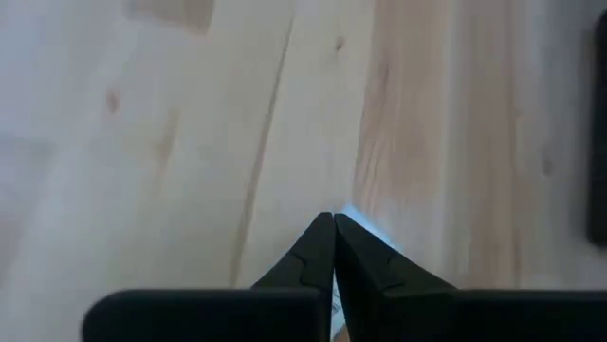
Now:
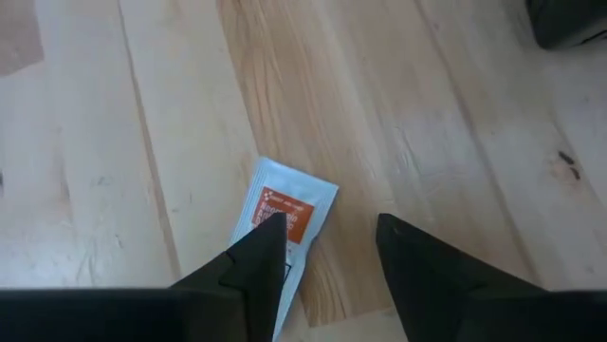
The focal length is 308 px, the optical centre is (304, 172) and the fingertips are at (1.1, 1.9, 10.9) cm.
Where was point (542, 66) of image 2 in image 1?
[582, 254]
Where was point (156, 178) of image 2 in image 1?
[255, 180]
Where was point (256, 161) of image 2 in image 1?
[347, 207]
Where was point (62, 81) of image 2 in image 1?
[212, 56]
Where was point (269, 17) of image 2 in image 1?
[404, 108]
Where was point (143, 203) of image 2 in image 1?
[235, 195]
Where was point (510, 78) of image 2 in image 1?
[557, 250]
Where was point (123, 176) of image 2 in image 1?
[228, 162]
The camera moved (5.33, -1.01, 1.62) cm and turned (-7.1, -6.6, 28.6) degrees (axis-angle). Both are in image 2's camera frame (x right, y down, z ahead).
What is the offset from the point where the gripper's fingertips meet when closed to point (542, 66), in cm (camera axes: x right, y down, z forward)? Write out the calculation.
In image 1: (582, 254)
Lens distortion: small
Without the rotation = (582, 254) rotated by (7.1, 6.6, -28.6) degrees = (651, 54)
Shift in x = 651 - 542 = 109 px
Pixels from centre = 651 - 304 = 347 px
Depth = (focal length * move right - pixels from centre * move ahead) / shift = (308 * 5.33 - 347 * 1.62) / 109 = (1641.64 - 562.14) / 109 = 1079.5 / 109 = 9.9 cm
Right of the camera = (x - centre x) * depth / focal length = (542 - 304) * 9.9 / 308 = 7.7 cm
Down from the camera = (y - centre y) * depth / focal length = (66 - 172) * 9.9 / 308 = -3.4 cm
Offset = (right, down, depth) - fingertips = (7.7, -3.4, 9.9) - (1.1, 1.9, 10.9) = (6.6, -5.3, -1.0) cm
Is that point where the fingertips would close? no
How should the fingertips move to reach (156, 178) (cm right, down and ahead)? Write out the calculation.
In image 1: (255, 180)
Lens distortion: small
Without the rotation = (255, 180) rotated by (7.1, 6.6, -28.6) degrees = (290, 157)
Shift in x = 290 - 156 = 134 px
Pixels from centre = 290 - 304 = -14 px
Depth = (focal length * move right - pixels from centre * move ahead) / shift = (308 * 5.33 - (-14) * 1.62) / 134 = (1641.64 - (-22.68)) / 134 = 1664.32 / 134 = 12.4 cm
Right of the camera = (x - centre x) * depth / focal length = (156 - 304) * 12.4 / 308 = -6.0 cm
Down from the camera = (y - centre y) * depth / focal length = (178 - 172) * 12.4 / 308 = 0.2 cm
Offset = (right, down, depth) - fingertips = (-6.0, 0.2, 12.4) - (1.1, 1.9, 10.9) = (-7.1, -1.7, 1.5) cm
Is that point where the fingertips would close? no
